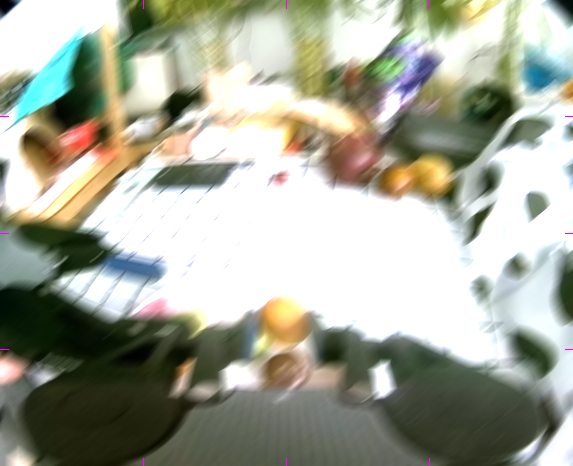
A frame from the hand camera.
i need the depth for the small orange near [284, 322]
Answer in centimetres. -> Around 13.4 centimeters
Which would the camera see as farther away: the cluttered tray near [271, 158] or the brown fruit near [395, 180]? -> The cluttered tray
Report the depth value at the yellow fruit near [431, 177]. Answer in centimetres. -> Around 30.5 centimeters
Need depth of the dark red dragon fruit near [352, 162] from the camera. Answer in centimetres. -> Around 32.5 centimeters
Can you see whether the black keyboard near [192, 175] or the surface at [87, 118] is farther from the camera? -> The surface at [87, 118]
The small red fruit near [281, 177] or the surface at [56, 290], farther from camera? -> The small red fruit near [281, 177]
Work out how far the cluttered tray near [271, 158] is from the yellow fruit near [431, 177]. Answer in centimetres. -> Around 24.8 centimeters
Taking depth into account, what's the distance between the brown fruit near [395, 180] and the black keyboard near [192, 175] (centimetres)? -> Around 31.4 centimeters
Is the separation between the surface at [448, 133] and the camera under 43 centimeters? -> Yep
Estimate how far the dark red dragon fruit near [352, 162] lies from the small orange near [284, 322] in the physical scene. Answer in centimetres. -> Around 25.7 centimeters
